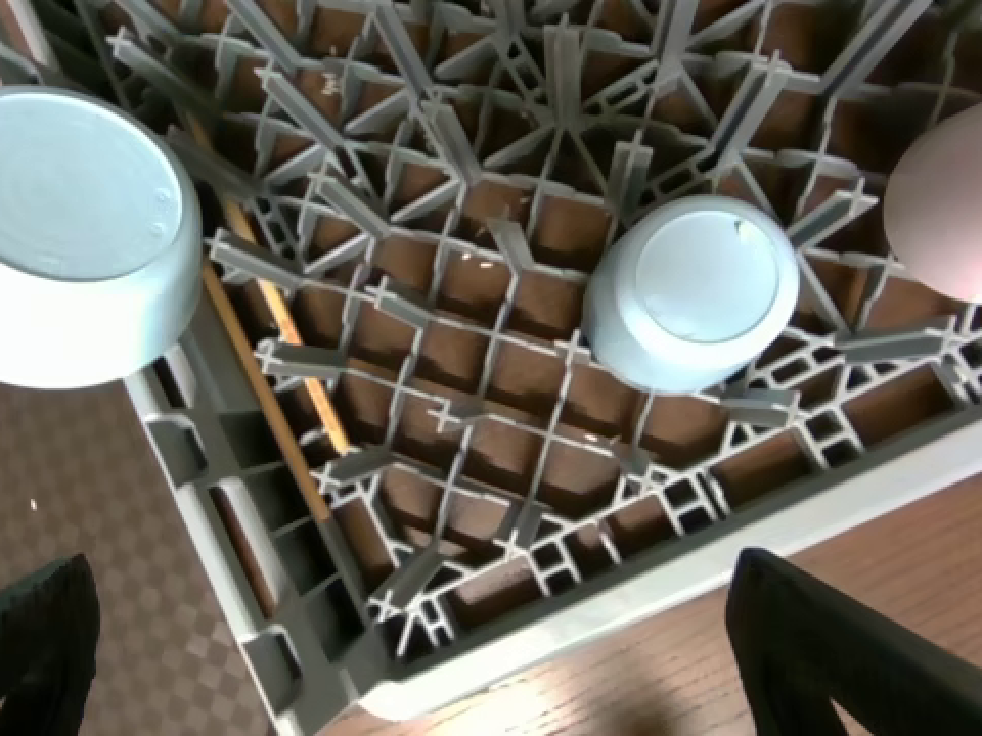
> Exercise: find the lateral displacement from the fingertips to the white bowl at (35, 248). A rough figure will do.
5 in left
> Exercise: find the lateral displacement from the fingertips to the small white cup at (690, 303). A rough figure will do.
3 in right
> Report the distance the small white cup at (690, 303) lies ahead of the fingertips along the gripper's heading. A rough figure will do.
About 5 in
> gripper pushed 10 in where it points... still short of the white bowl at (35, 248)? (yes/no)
No
